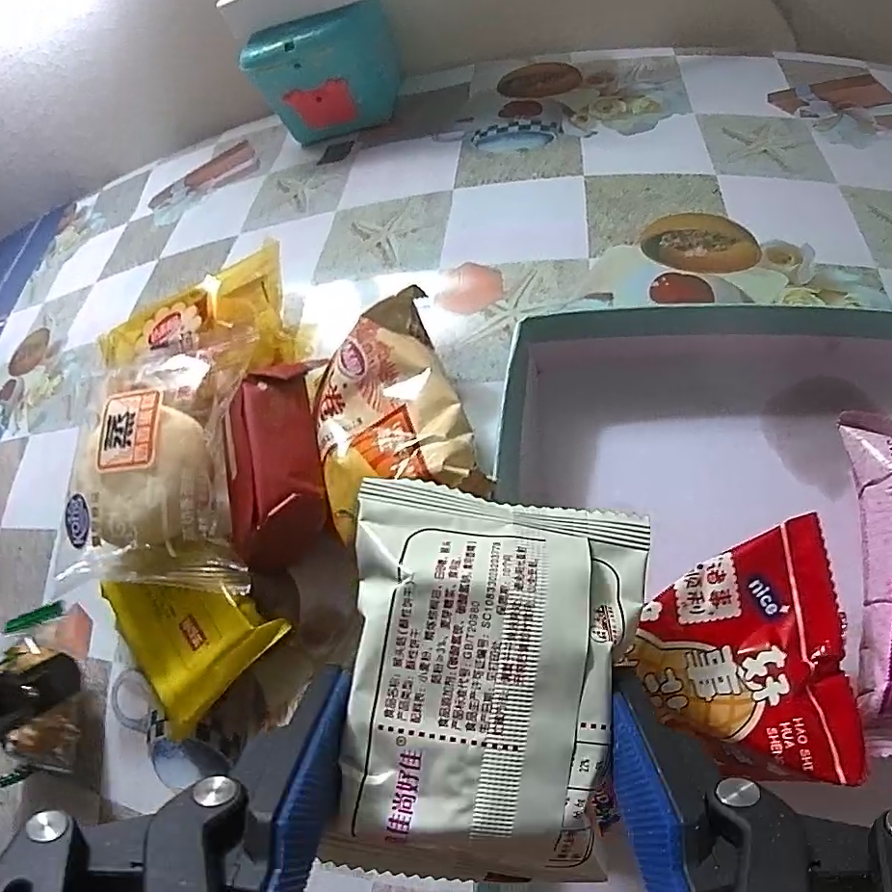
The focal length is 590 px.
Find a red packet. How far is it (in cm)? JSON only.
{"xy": [271, 471], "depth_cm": 18.7}
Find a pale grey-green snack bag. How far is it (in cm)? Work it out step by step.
Pixel: (487, 673)
Endpoints: (353, 671), (609, 701)
Size in the image = √((609 - 353)² + (701 - 671)²) = 258 px
Actual size ≈ 4.8 cm
Depth = focal length × actual size / size in the image = 590 × 4.8 / 258 = 11.0 cm
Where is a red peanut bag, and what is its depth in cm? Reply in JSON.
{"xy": [757, 654], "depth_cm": 13.4}
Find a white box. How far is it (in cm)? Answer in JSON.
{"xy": [825, 331], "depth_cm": 17.6}
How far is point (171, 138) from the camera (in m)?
0.370
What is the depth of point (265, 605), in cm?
21.6
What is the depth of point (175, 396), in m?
0.193
